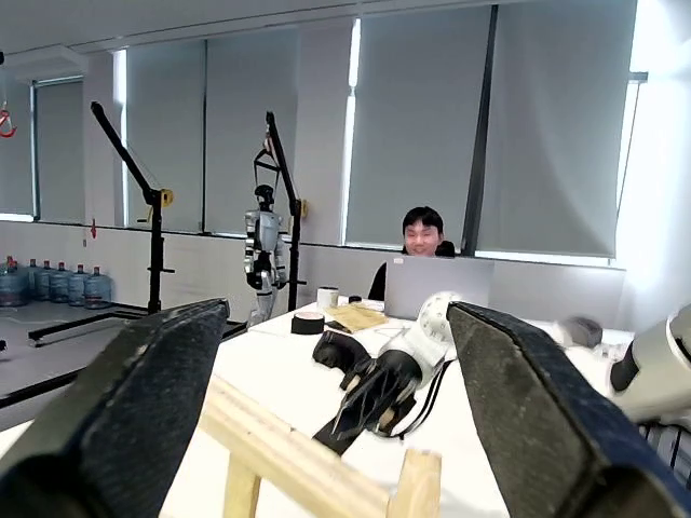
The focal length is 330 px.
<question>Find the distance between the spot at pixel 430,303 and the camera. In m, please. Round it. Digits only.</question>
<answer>0.36</answer>
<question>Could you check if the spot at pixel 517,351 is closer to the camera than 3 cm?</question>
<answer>Nope.</answer>
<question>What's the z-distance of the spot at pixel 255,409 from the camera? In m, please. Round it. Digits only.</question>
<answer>0.21</answer>
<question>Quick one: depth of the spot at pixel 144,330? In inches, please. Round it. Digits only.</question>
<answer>3</answer>
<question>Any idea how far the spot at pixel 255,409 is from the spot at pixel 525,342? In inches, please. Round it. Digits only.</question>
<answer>7</answer>
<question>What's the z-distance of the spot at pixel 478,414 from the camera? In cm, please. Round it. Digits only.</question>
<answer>8</answer>
